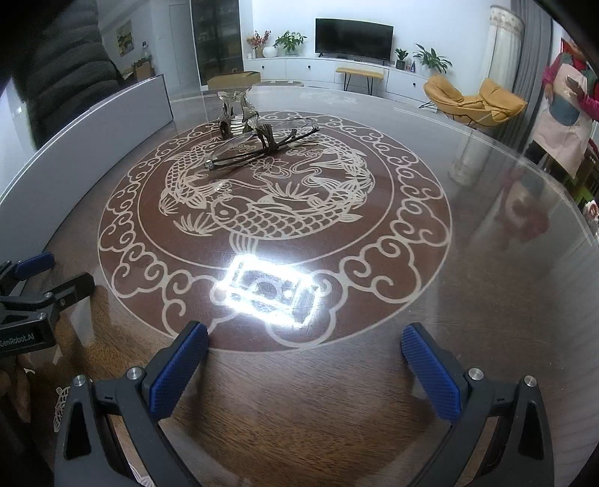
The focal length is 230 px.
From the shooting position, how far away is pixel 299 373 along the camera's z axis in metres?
0.101

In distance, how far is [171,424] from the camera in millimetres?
80

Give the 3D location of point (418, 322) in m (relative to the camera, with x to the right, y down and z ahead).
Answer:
(0.059, 0.033, 0.103)

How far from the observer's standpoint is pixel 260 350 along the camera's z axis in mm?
108

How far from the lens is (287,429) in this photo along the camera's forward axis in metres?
0.084

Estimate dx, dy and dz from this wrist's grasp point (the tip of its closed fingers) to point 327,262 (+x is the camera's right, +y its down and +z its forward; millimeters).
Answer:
(14, -33, 9)

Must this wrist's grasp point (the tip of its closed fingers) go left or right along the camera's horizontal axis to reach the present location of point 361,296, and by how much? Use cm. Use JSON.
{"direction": "right", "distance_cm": 3.2}

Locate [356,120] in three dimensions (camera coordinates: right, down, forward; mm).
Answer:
(77, -195, 281)

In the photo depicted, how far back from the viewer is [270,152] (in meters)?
0.218

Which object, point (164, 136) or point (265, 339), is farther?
point (164, 136)

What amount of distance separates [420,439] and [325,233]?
136mm

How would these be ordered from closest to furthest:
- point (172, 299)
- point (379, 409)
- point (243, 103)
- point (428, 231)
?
point (379, 409) < point (172, 299) < point (428, 231) < point (243, 103)

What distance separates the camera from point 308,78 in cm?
204.7

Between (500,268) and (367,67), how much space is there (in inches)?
102.56

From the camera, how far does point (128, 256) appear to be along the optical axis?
0.142m

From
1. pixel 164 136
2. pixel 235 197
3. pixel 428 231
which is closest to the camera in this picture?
pixel 428 231

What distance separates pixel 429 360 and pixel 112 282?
0.201 meters

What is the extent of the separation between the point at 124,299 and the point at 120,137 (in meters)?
0.317

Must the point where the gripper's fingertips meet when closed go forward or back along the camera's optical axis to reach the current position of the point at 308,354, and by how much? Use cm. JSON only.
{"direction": "back", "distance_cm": 2.3}

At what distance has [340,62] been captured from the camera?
178.5 cm

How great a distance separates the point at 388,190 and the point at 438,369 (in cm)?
15.1

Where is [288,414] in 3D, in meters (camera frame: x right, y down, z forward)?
(-0.006, 0.072, 0.089)

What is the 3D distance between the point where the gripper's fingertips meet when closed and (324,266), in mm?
34

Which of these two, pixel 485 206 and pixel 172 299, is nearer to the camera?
pixel 172 299

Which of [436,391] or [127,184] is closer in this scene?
[436,391]

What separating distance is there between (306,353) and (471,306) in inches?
4.26

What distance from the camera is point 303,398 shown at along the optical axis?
9.3cm
